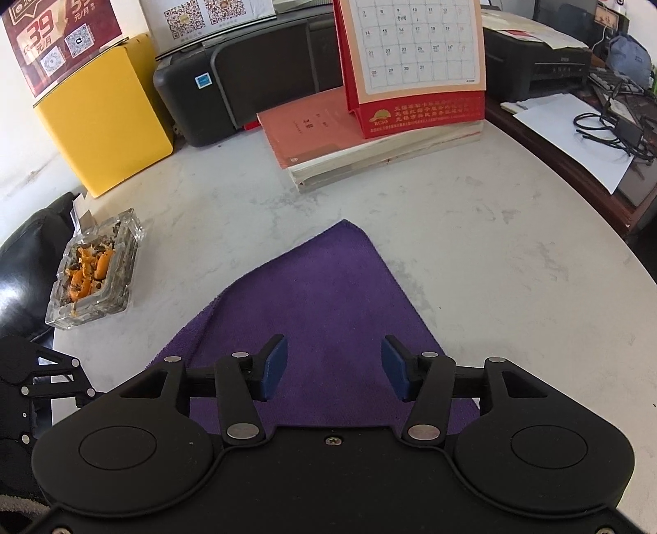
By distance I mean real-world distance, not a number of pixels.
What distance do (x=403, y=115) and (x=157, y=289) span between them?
327mm

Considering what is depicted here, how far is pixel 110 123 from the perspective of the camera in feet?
1.159

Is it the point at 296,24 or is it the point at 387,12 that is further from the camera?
the point at 296,24

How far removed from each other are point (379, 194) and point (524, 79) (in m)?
0.402

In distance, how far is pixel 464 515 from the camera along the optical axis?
3.4 cm

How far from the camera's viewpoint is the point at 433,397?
7.0 centimetres

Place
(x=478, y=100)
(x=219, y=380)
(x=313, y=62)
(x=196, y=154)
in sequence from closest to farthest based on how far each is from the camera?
(x=219, y=380)
(x=478, y=100)
(x=313, y=62)
(x=196, y=154)

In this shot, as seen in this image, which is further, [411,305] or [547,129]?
[547,129]

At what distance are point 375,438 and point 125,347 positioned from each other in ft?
0.969

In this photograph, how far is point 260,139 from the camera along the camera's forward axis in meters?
0.417

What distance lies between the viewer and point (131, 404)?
0.057 meters

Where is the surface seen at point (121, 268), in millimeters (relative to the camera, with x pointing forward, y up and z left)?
(277, 0, 228)

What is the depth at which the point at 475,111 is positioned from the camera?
314 mm

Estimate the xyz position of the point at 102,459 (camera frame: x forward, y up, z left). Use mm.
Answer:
(38, -37, 44)

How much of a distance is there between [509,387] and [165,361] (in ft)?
0.348

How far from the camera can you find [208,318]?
25.3cm

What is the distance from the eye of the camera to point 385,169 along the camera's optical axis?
334 mm

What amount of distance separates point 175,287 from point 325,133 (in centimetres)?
24.1

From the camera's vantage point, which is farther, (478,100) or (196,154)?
(196,154)

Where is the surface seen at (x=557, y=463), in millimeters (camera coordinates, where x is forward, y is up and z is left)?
(38, -37, -43)

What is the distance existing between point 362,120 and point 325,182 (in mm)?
82

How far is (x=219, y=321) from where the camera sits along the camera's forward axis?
0.834 feet

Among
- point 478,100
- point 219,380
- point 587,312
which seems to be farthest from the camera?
point 478,100
